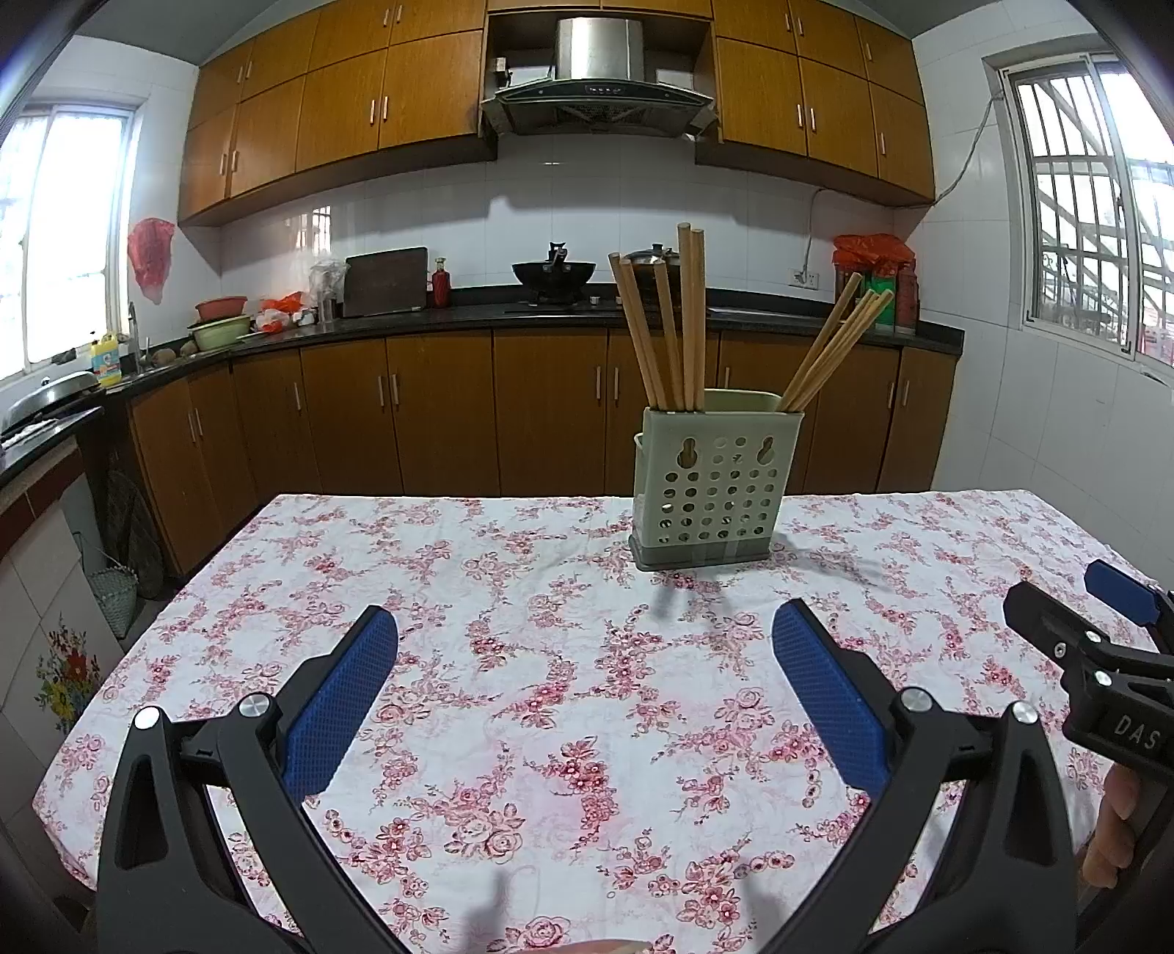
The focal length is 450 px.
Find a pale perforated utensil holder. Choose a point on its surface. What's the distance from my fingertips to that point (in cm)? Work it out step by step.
Where the fingertips would meet: pixel (584, 594), depth ≈ 13.1 cm
Pale perforated utensil holder: pixel (711, 475), depth ≈ 34.8 cm
Ahead = object depth - fingertip depth = 34.8 - 13.1 = 21.7 cm
Right of the fingertips ≈ 10.0 cm
Down from the fingertips ≈ -3.6 cm
Distance = sqrt(ahead^2 + right^2 + down^2) = sqrt(21.7^2 + 10.0^2 + (-3.6)^2) = 24.2 cm
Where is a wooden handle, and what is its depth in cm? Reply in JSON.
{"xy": [674, 376], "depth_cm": 29.9}
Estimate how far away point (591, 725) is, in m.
0.234
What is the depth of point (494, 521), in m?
0.451
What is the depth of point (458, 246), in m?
1.761
